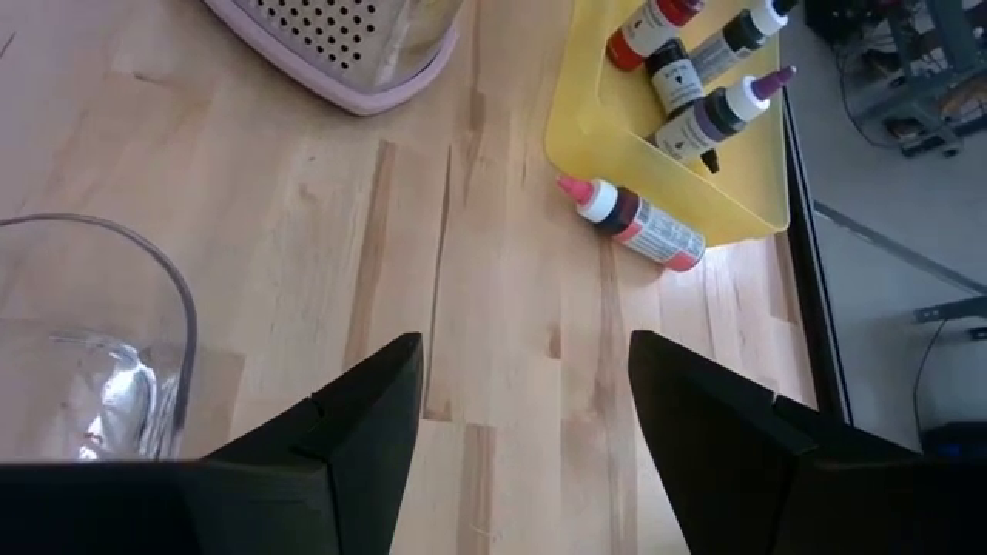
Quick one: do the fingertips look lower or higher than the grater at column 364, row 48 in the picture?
Lower.
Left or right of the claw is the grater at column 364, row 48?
Left.
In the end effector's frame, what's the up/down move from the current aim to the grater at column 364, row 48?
Up 7.3 centimeters.
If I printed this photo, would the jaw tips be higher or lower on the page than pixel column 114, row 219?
Lower.
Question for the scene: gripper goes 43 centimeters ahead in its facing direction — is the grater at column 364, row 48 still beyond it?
No.
